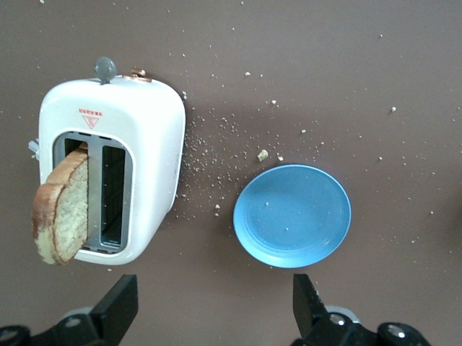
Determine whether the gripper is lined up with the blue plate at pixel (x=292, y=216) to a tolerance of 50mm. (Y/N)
N

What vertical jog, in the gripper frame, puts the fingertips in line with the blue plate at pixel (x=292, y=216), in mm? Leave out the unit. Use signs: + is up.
-38

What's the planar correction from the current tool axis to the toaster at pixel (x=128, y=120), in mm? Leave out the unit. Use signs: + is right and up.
(-97, 108)

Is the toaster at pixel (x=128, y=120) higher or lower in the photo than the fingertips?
higher

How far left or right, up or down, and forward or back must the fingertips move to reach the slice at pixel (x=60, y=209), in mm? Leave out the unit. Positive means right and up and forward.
(-154, 22, 101)

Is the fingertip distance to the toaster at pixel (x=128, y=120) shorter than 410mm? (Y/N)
Y

